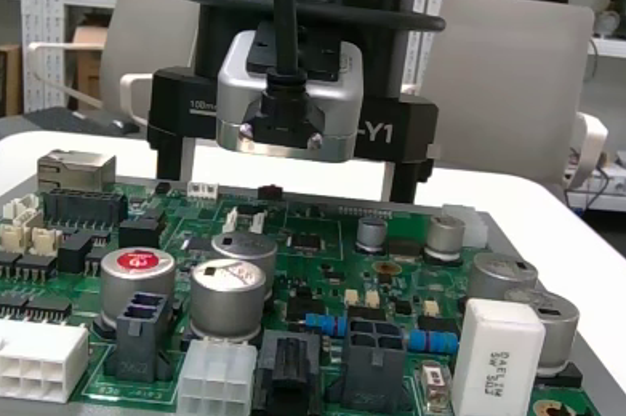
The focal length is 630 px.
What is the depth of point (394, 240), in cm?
22.2
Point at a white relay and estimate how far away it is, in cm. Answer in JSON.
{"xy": [497, 360], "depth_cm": 12.7}
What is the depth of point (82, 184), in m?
0.243
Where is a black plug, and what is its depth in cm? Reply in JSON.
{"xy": [288, 384], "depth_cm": 12.3}
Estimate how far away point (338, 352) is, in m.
0.151
